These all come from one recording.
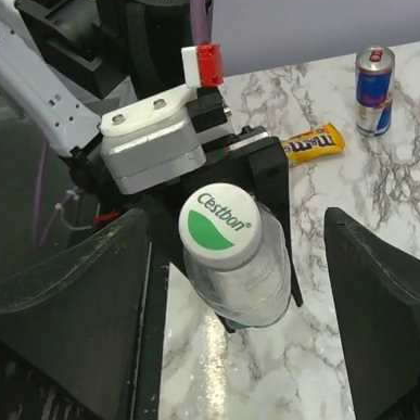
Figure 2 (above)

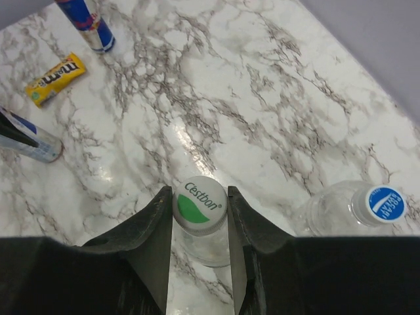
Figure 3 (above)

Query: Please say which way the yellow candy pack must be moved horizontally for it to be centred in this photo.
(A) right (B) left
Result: A
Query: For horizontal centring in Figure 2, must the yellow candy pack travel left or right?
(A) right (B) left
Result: B
